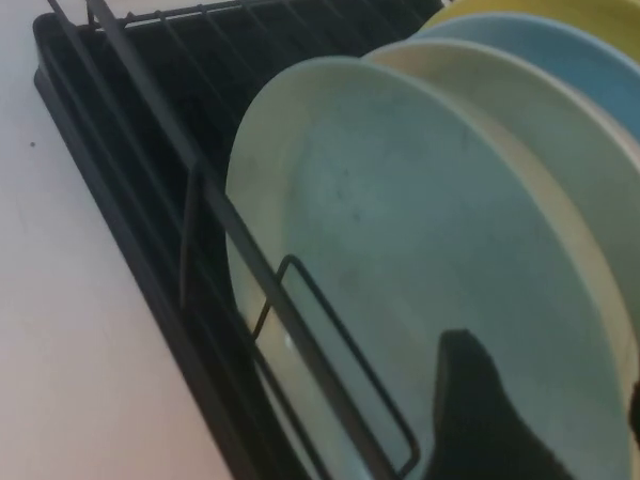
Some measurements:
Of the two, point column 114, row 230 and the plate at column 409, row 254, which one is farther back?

The more distant is point column 114, row 230.

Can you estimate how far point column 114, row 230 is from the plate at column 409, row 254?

About 20.6 cm apart.

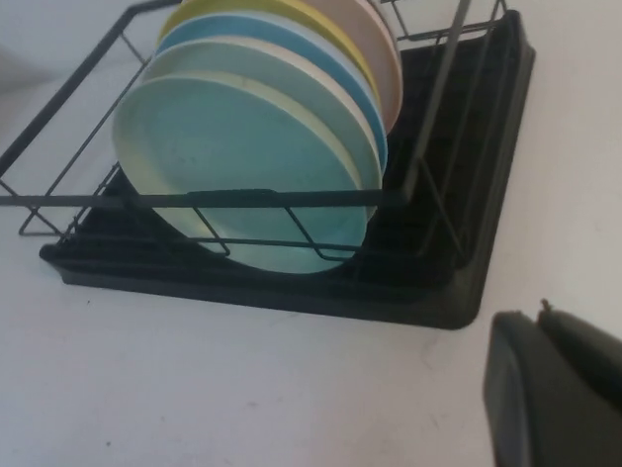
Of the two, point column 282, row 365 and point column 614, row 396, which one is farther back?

The more distant is point column 282, row 365.

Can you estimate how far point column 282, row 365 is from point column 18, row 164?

About 62.9 cm apart.

